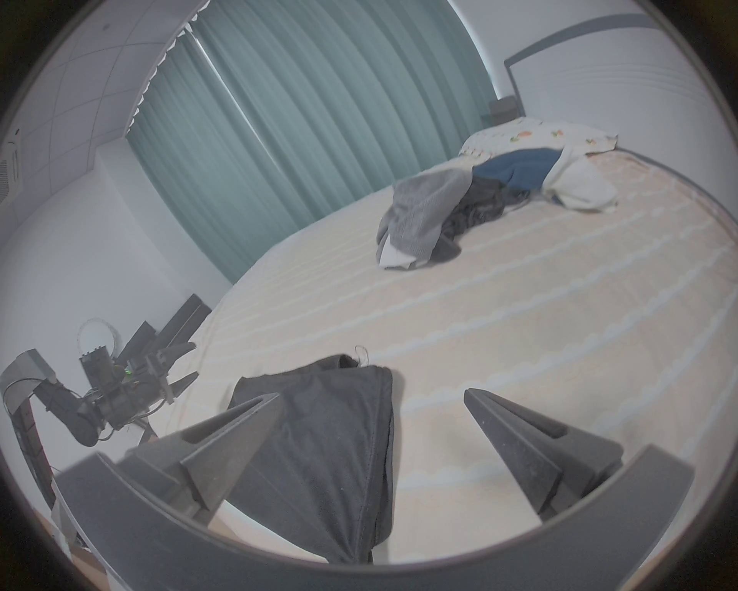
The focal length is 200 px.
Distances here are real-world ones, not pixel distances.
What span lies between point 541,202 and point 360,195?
137.8 cm

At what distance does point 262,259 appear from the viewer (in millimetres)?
1380

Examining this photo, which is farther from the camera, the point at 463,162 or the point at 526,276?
the point at 463,162

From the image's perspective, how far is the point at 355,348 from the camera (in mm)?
291

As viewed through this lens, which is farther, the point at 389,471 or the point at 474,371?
the point at 474,371

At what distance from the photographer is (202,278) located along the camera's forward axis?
2037 mm

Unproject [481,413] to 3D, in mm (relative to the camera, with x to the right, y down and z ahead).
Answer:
(52, 54, 76)

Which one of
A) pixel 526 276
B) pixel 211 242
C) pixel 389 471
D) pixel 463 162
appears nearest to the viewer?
pixel 389 471

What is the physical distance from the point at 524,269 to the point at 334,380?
11.70 inches

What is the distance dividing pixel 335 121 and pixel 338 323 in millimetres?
1508

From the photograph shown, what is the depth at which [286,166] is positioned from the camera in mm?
1377

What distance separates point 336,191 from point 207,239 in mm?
1721

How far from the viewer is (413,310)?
0.953 feet

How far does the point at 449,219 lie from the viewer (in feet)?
1.117

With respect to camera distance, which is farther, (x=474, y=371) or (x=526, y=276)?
(x=526, y=276)

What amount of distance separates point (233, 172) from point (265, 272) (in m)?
1.282

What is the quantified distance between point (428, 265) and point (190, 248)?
284.6 centimetres

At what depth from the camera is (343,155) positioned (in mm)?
1293

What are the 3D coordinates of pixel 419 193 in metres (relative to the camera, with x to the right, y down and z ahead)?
(0.094, -0.190, 0.340)

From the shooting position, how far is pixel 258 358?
405 millimetres

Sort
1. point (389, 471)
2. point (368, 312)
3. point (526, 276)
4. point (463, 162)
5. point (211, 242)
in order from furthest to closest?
point (211, 242)
point (463, 162)
point (368, 312)
point (526, 276)
point (389, 471)

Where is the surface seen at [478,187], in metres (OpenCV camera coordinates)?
(0.207, -0.204, 0.319)

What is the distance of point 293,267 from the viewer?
2.534 ft
